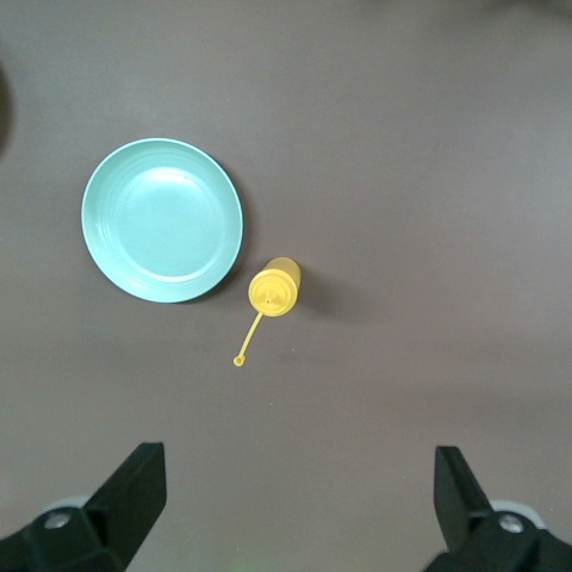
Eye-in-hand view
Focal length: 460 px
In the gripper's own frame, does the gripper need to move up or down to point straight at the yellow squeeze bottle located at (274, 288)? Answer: In gripper coordinates, pointing straight at the yellow squeeze bottle located at (274, 288) requires the gripper to move up.
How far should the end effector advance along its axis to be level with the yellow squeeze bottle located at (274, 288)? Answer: For the fingertips to be even with the yellow squeeze bottle located at (274, 288), the arm must advance 11.3 in.
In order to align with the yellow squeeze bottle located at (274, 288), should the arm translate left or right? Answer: In the photo, the yellow squeeze bottle located at (274, 288) is found to the left of the gripper.
